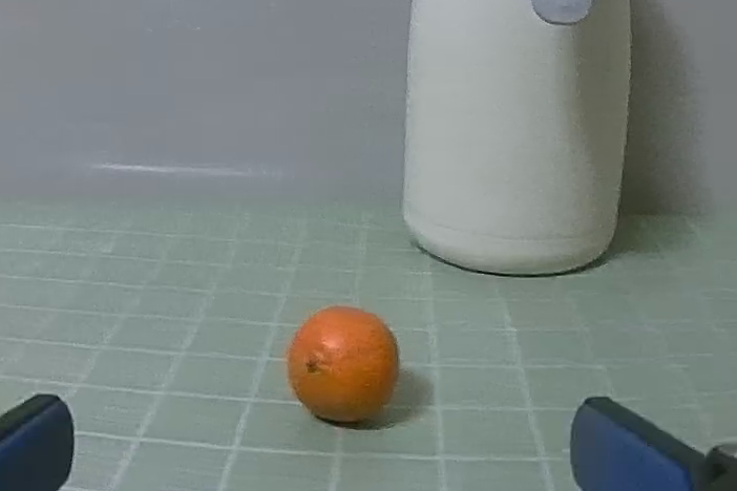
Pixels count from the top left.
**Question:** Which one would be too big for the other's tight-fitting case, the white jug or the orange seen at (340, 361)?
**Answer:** the white jug

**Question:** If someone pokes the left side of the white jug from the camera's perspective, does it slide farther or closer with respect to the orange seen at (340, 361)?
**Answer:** farther

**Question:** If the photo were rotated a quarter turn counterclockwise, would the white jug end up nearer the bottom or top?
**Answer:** top

